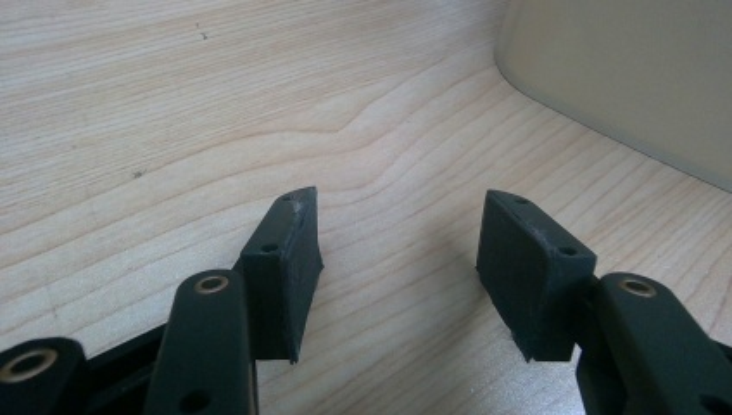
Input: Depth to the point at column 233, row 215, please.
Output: The camera is separated from the point at column 233, row 215 by 11.4 centimeters.
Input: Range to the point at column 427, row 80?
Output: From the look of it, the point at column 427, row 80 is 14.9 centimeters from the camera.
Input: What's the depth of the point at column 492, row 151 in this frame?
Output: The point at column 492, row 151 sits 13.3 centimeters from the camera.
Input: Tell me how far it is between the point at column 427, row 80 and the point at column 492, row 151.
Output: Going straight from the point at column 427, row 80 to the point at column 492, row 151 covers 4.0 centimeters.
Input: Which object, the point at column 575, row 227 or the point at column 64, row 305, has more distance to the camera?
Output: In terms of distance to the camera, between the point at column 575, row 227 and the point at column 64, row 305 the larger belongs to the point at column 575, row 227.
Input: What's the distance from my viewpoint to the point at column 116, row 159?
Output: Relative to the camera, the point at column 116, row 159 sits at a depth of 12.2 centimeters.
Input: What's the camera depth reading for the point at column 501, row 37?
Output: The range from the camera to the point at column 501, row 37 is 14.8 centimeters.
